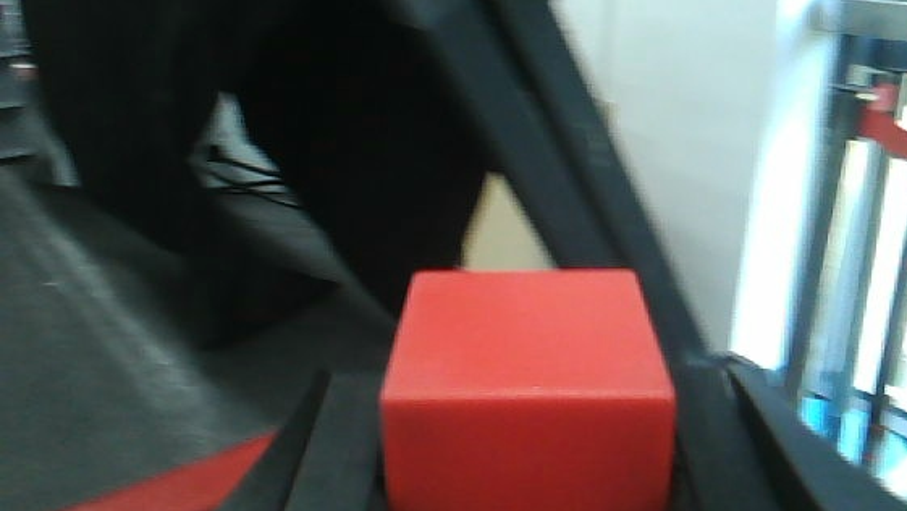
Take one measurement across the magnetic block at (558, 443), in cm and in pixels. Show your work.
True size ≈ 3.4 cm
Endpoints: (384, 445), (673, 443)
Size in the image = √((673 - 384)² + (445 - 443)²) = 289 px
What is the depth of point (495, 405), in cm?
8.3
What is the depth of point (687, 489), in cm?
9.7
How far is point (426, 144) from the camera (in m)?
0.576
